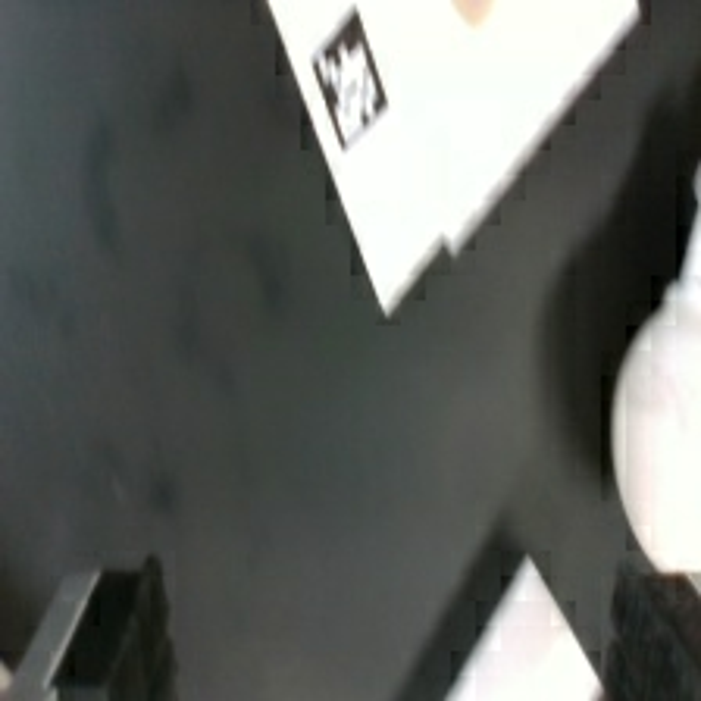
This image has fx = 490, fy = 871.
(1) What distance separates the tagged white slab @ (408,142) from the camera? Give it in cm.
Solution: 17.9
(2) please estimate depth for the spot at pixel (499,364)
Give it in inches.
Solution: 7.7
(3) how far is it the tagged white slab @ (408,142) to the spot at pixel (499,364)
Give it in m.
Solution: 0.062
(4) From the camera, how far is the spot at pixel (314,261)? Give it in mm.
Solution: 180
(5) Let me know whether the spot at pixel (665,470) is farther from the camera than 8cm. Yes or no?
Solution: yes
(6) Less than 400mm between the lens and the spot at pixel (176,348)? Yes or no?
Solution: yes
